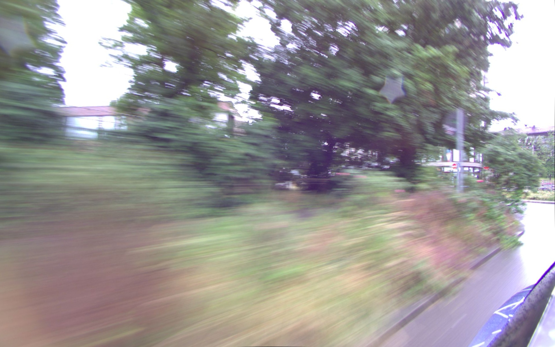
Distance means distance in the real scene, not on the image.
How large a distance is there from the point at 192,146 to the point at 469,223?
20.9 feet

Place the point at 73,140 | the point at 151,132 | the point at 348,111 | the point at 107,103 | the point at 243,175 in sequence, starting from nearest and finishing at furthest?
the point at 73,140 < the point at 151,132 < the point at 243,175 < the point at 348,111 < the point at 107,103

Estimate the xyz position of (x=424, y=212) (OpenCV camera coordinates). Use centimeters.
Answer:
(259, 70, 492)

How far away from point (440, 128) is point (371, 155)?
4.67 metres

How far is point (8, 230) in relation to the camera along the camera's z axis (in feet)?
15.4

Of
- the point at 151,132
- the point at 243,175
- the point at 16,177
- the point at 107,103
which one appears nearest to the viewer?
the point at 16,177

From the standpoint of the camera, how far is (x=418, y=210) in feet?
16.5

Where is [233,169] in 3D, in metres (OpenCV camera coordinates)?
(-0.90, -0.01, 6.47)

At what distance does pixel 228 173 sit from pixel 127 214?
2180mm

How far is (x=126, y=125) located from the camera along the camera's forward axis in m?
6.04

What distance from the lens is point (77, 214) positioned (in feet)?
17.8

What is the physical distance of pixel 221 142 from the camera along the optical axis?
6.82 m

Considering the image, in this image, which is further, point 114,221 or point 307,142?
point 307,142

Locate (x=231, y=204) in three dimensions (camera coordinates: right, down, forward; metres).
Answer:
(-1.03, 0.80, 7.02)

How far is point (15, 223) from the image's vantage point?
15.6 feet

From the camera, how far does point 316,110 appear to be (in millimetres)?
7849

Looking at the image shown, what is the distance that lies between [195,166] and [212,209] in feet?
3.53

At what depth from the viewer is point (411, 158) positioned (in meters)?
12.8

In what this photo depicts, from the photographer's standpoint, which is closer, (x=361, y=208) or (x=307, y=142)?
(x=361, y=208)

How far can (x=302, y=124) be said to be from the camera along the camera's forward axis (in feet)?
31.5

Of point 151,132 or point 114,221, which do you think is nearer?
point 114,221

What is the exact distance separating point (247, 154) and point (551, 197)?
21.7m

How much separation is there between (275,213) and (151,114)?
3560 mm
